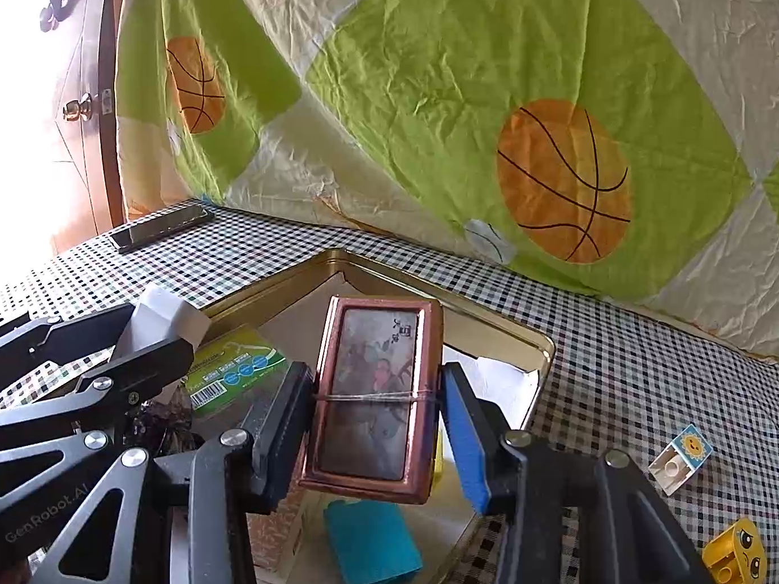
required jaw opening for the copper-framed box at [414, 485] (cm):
4
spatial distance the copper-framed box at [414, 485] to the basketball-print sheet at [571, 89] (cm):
34
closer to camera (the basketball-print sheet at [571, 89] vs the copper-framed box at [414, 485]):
copper-framed box
